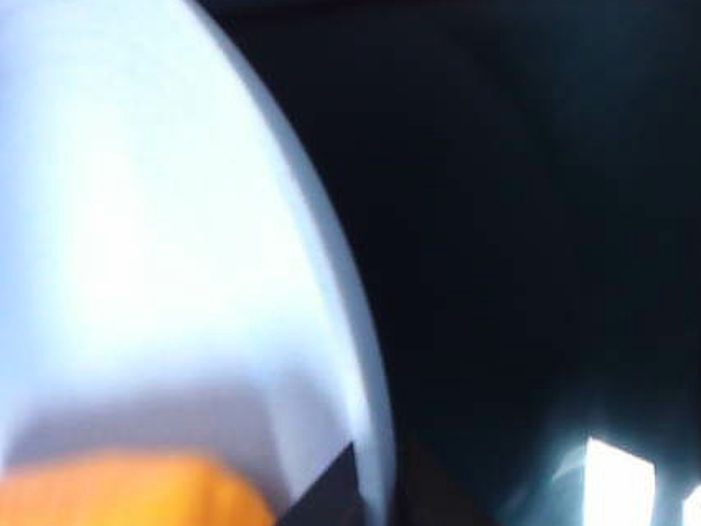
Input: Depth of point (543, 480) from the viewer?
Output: 14 cm
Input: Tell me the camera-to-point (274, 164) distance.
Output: 10 cm
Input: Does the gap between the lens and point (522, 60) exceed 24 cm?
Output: no
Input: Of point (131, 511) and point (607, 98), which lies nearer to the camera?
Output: point (607, 98)
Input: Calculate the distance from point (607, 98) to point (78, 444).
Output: 15 cm
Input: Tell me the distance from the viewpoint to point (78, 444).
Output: 19 cm
